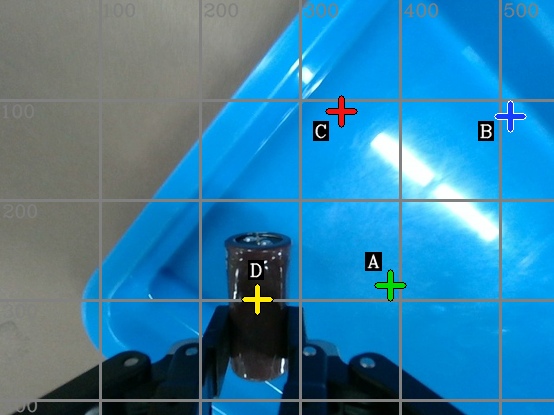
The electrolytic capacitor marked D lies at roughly 0.134 metres from the camera.
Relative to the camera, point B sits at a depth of 0.168 metres.
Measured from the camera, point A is 0.193 metres away.
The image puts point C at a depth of 0.166 metres.
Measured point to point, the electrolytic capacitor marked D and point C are 0.099 metres apart.
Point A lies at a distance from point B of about 0.108 metres.
